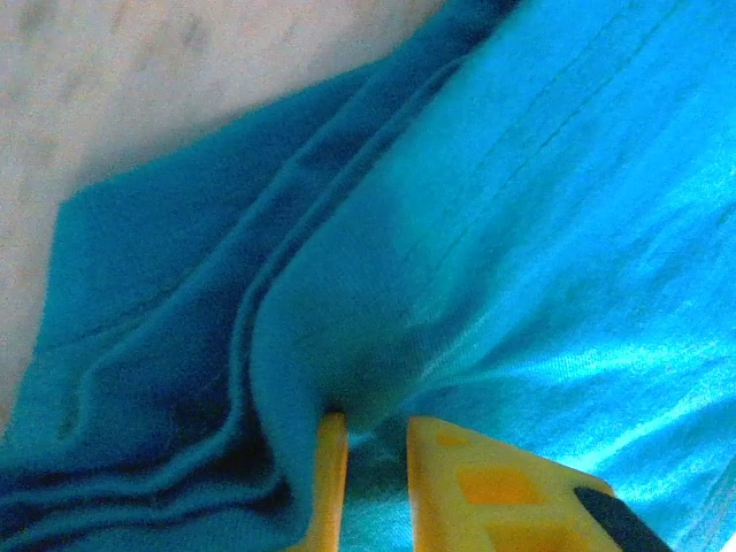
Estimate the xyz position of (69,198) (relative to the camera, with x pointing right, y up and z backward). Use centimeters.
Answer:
(-3.9, 1.0, -5.9)

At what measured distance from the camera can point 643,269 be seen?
0.344 feet

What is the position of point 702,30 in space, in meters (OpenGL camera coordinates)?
(0.067, 0.049, -0.089)

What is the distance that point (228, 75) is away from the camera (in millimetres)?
63

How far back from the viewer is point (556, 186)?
8.8 centimetres

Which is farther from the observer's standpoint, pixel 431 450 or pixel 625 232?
pixel 625 232

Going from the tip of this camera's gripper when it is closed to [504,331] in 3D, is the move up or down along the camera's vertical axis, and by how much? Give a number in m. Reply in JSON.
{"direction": "up", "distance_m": 0.022}

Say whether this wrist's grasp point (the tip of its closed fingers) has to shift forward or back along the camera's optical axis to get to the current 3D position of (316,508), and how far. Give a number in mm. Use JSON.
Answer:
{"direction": "back", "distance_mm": 34}

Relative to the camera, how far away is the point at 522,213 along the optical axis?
8.7 centimetres

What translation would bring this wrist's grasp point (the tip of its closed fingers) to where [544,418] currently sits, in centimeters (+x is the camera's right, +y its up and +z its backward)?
(4.0, 0.1, -1.0)

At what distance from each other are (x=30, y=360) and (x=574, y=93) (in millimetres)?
102

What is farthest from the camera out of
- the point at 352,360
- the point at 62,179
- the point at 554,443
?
the point at 554,443

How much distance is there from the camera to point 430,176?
0.077m

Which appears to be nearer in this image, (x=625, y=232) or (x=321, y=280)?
(x=321, y=280)

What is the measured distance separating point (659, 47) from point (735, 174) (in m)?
0.038

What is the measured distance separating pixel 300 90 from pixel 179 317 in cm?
3.9

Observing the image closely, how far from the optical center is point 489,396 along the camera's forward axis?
0.097 m

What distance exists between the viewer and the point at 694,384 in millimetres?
119

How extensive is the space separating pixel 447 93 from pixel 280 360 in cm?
5.2

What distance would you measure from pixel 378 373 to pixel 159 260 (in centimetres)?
4.3

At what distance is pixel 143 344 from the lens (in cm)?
6.7

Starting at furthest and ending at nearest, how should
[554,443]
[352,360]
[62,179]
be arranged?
[554,443]
[352,360]
[62,179]

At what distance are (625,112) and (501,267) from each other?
4.1 cm

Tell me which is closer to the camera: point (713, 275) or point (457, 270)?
point (457, 270)

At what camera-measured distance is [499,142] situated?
0.081 metres

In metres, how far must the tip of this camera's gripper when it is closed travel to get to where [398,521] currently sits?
0.019

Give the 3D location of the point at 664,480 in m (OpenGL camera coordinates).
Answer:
(0.083, -0.058, -0.125)
